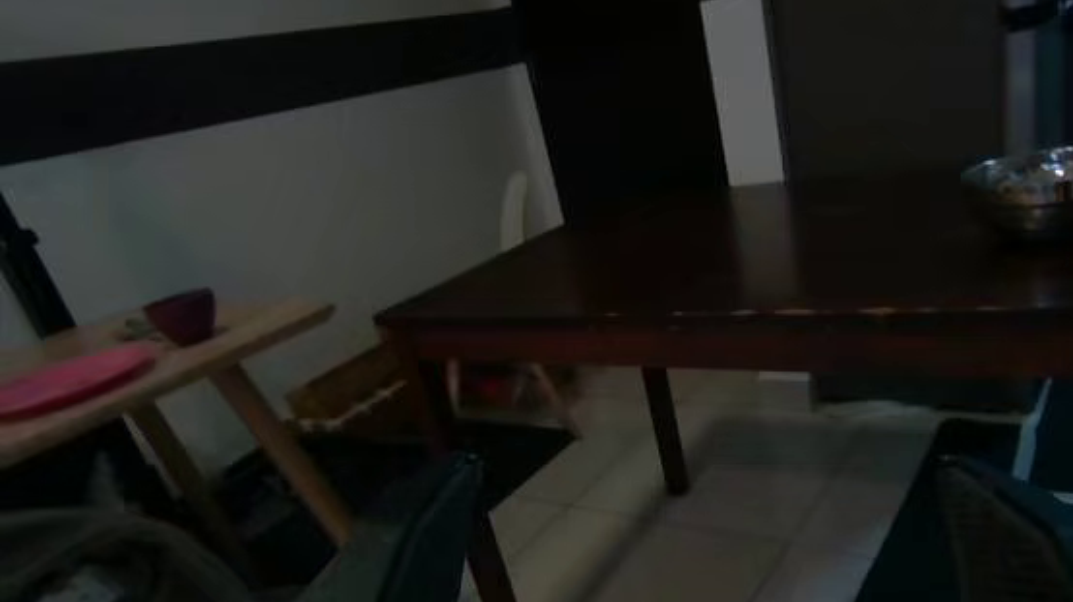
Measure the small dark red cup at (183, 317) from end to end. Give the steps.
Real size: about 7.1 cm
Edges: (175, 294), (192, 343)
Size in pixels = sqrt((192 - 175)^2 + (343 - 294)^2) = 52 px
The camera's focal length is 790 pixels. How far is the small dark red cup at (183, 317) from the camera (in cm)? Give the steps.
Distance from the camera = focal length * real size / size in pixels = 790 * 7.1 / 52 = 107.9 cm
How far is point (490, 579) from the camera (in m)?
1.142
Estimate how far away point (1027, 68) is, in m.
1.353
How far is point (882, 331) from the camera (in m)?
0.664
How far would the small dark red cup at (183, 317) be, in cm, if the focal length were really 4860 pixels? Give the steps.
Distance from the camera = focal length * real size / size in pixels = 4860 * 7.1 / 52 = 663.6 cm
